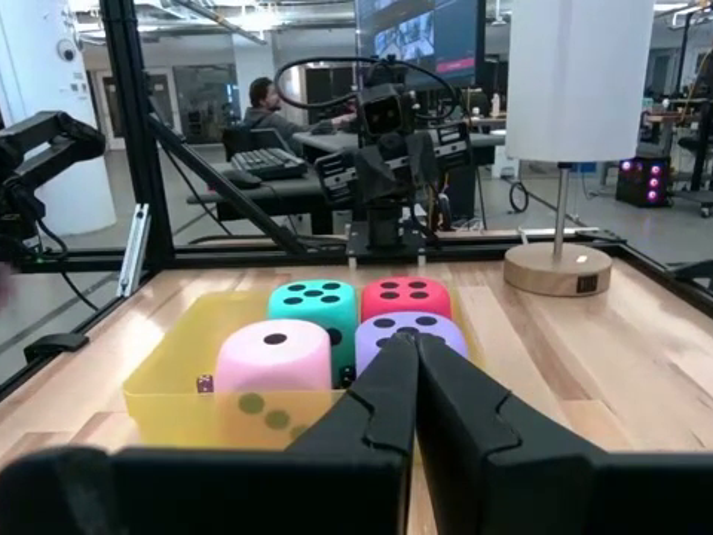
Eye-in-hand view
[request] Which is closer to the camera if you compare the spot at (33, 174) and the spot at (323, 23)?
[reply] the spot at (33, 174)
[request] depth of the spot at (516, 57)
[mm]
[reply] 574 mm
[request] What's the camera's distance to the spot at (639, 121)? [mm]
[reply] 561 mm
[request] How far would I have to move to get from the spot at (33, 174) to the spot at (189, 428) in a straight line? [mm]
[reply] 573 mm
